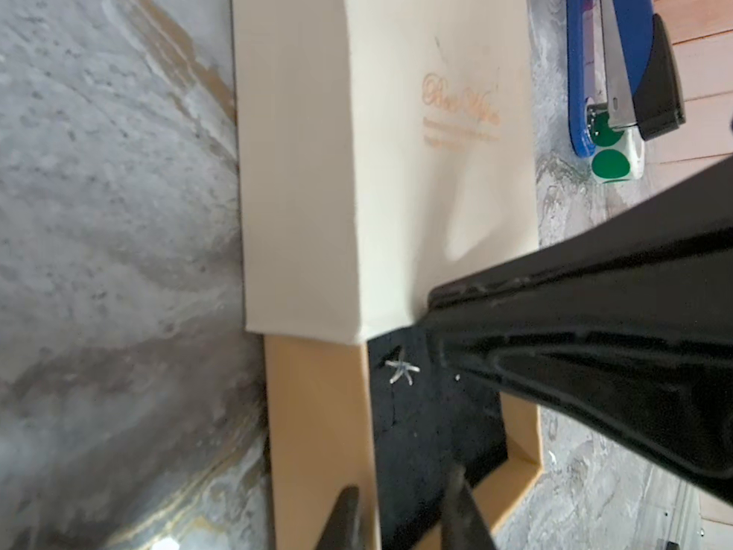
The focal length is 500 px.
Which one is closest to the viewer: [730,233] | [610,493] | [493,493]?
[730,233]

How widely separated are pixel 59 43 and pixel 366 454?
0.09 meters

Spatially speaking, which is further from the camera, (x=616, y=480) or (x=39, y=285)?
(x=616, y=480)

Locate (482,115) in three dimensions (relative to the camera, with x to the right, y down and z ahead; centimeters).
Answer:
(3.1, -4.0, 12.9)

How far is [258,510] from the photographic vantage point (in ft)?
0.40

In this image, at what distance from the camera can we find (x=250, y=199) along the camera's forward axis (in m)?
0.11

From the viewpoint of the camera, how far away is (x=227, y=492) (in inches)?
4.59

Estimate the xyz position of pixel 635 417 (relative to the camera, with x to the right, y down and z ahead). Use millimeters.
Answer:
(56, 27, 103)

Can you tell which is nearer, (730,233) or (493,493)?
(730,233)

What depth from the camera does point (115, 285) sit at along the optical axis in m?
0.10

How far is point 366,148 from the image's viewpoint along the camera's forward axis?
9.5 cm

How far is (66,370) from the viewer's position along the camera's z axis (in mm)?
91

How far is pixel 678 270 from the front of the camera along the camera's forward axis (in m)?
0.09

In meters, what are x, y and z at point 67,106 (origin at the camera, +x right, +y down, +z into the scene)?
(-0.052, -0.028, 0.089)

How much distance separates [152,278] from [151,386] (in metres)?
0.02

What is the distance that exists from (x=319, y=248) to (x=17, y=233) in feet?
0.16

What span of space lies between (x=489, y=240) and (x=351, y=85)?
59 millimetres

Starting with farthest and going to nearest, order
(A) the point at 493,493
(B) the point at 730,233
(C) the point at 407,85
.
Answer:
(A) the point at 493,493 > (C) the point at 407,85 > (B) the point at 730,233

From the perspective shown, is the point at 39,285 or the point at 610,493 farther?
the point at 610,493

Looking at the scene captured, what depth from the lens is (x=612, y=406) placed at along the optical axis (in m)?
0.10

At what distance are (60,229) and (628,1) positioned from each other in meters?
0.32

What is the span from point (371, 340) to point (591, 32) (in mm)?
284

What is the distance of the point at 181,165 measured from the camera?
0.10 meters
